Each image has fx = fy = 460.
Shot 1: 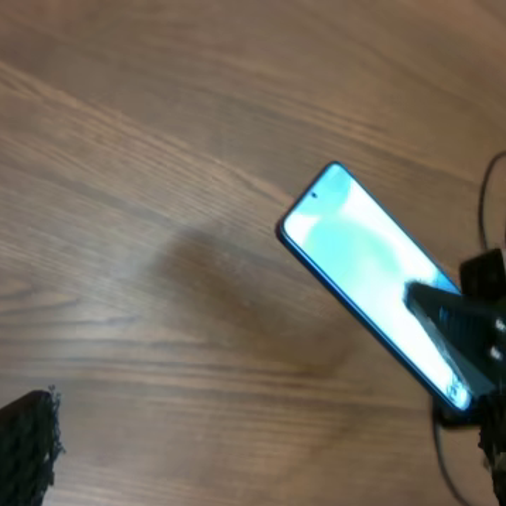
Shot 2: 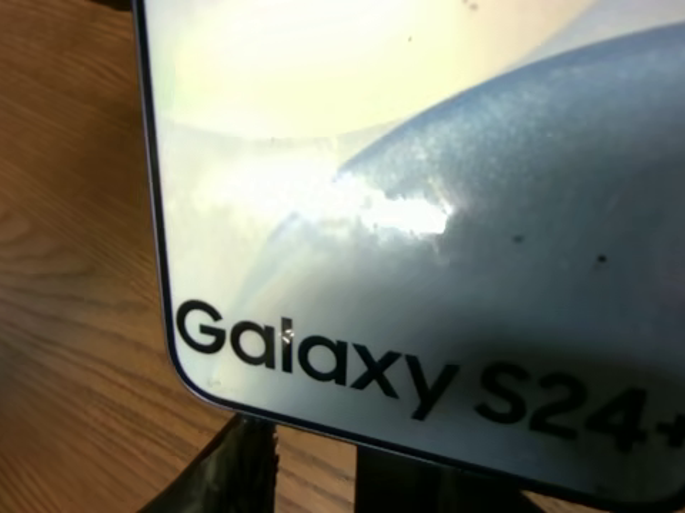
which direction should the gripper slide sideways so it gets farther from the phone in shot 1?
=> Left
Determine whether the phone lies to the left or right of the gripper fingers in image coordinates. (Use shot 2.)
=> Right
